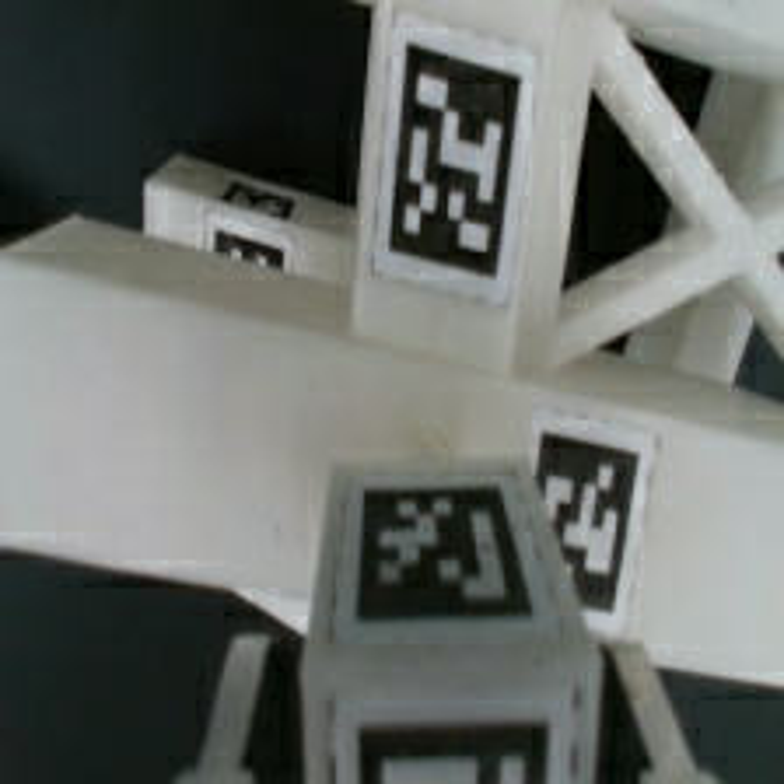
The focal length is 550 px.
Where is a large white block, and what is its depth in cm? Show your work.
Position in the image: (446, 642)
Opposite edges: (313, 623), (582, 623)
Apparent size = 582 − 313 = 269 px
Actual size ≈ 3.0 cm
Depth = focal length × actual size / apparent size = 550 × 3.0 / 269 = 6.1 cm
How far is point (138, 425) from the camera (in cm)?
9.6
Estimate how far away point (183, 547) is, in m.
0.100
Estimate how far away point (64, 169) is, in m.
0.183
